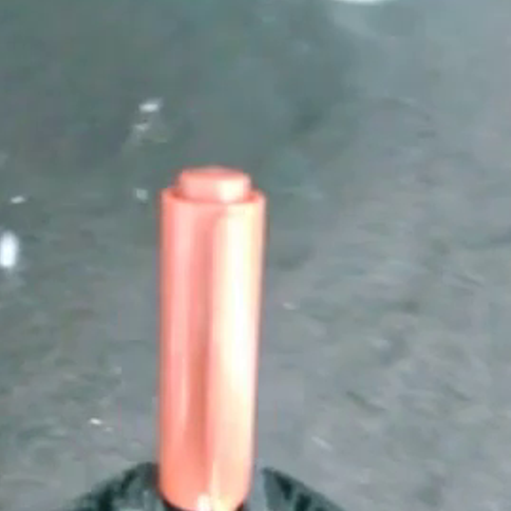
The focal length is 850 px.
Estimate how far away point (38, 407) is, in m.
0.175
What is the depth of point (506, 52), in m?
0.166
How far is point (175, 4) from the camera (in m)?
0.158
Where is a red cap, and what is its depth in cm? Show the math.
Pixel: (211, 335)
Endpoints: (209, 509), (213, 168)
Span in the image = sqrt((213 - 209)^2 + (509 - 168)^2) = 341 px
Real span ≈ 4.9 cm
Depth = focal length * real span / span in the image = 850 * 4.9 / 341 = 12.2 cm
